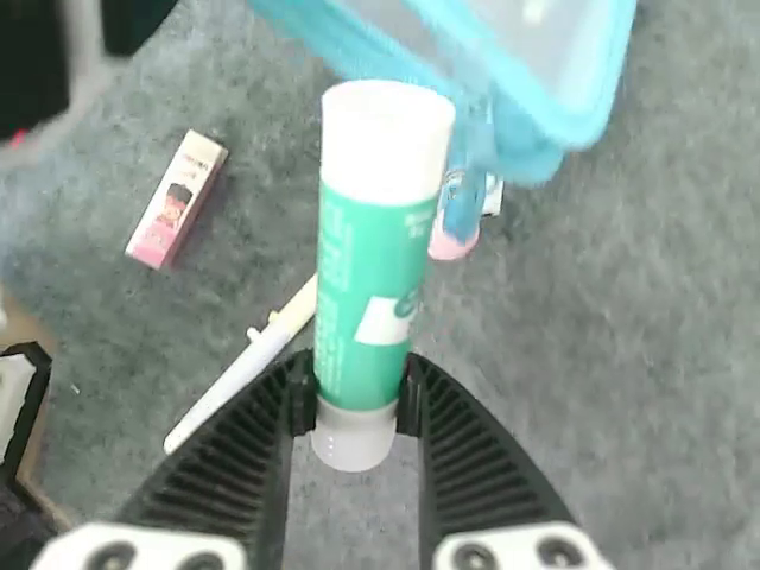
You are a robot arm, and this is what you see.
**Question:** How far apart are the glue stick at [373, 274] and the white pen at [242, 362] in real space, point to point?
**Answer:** roughly 15.8 cm

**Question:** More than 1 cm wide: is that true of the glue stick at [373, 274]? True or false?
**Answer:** true

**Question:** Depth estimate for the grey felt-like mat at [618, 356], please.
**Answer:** 25.8 cm.

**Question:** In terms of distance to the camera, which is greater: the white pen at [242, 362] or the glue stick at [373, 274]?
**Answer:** The white pen, by depth.

